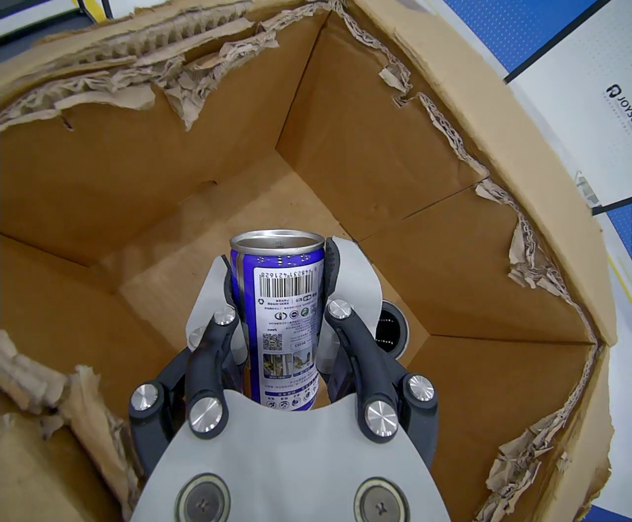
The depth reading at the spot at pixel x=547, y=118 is 1.80 m.
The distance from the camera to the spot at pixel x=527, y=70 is 1.69 m.
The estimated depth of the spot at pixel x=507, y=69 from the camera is 1.78 m.
